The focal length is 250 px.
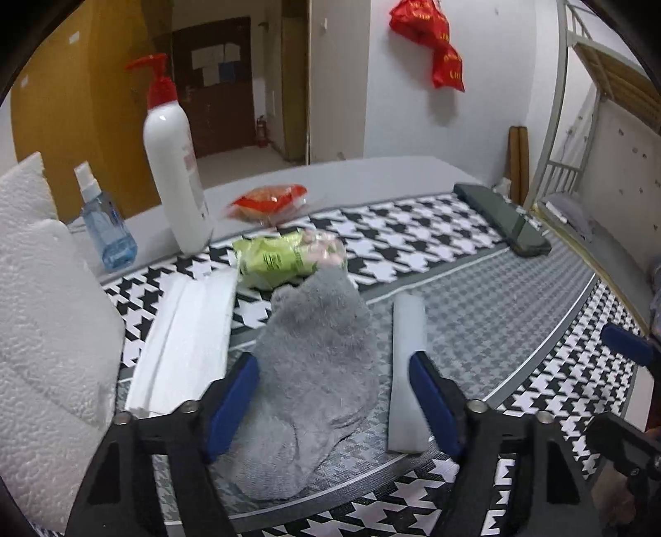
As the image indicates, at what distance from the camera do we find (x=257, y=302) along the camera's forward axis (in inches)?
7.24

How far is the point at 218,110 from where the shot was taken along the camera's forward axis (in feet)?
8.325

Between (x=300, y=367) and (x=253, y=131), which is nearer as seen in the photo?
(x=300, y=367)

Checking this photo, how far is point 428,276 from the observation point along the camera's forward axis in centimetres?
20.5

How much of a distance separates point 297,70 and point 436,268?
2.634 m

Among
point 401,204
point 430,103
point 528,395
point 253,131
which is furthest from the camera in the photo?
point 253,131

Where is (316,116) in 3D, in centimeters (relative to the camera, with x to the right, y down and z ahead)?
(-11.4, -120.5, 150.2)

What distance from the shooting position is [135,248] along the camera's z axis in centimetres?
22.9

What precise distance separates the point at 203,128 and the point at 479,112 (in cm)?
323.7

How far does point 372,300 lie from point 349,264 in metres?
0.042

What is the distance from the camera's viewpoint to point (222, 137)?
2843mm

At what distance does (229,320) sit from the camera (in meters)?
0.152

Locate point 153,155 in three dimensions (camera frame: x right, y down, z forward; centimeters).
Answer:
(-14.4, -10.6, 14.6)

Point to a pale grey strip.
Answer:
(407, 372)

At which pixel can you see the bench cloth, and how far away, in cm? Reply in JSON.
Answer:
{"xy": [496, 298], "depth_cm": 18.8}

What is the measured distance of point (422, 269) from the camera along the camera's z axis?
0.211 meters

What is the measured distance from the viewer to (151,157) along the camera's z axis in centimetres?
14.8

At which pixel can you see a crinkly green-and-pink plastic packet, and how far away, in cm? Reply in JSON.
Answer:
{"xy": [285, 260], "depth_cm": 17.2}

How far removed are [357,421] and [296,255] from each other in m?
0.114

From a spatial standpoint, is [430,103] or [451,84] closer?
[451,84]
